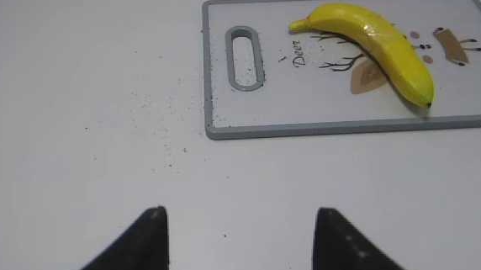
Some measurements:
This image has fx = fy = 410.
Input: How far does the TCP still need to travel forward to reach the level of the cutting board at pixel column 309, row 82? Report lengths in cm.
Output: About 34.2 centimetres
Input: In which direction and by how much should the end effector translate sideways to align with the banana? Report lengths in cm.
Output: Right: 14.0 centimetres
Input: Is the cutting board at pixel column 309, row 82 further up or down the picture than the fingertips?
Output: Up
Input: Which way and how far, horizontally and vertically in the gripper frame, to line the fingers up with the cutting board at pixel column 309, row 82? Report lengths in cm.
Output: Right: 7.9 centimetres, then down: 3.8 centimetres
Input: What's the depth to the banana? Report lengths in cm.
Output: About 46.2 centimetres
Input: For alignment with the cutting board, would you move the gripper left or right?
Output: Right
